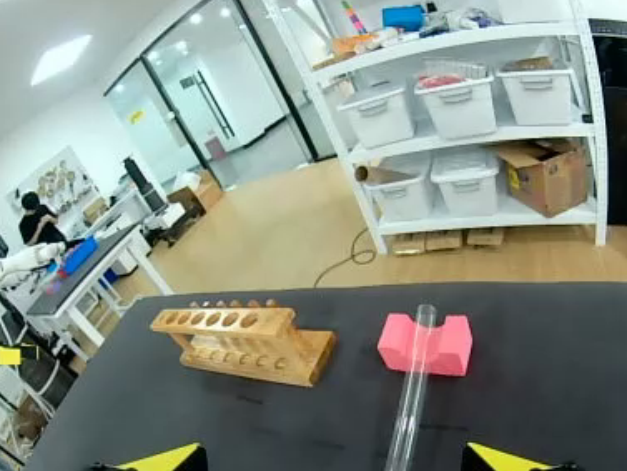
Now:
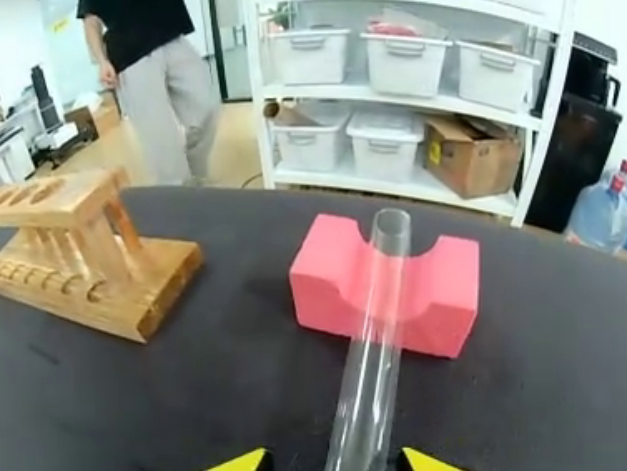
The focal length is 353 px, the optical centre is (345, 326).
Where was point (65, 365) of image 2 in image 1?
[266, 403]
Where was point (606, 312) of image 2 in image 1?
[576, 330]
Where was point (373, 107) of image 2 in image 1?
[447, 150]
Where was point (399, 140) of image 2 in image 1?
[478, 177]
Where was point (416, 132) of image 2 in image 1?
[491, 165]
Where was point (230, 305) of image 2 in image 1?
[354, 363]
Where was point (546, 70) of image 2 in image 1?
[582, 71]
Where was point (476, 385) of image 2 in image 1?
[475, 388]
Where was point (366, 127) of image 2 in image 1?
[447, 171]
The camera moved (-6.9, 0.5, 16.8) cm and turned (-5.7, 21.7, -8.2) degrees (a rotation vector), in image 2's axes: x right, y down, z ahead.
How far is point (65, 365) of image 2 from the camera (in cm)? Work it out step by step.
Same point in image 1: (266, 403)
Lens distortion: too large to triangulate
Depth by eye ~ 15.4 cm
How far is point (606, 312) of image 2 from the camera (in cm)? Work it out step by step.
Same point in image 1: (576, 330)
Lens distortion: too large to triangulate
Depth by eye ~ 18.4 cm
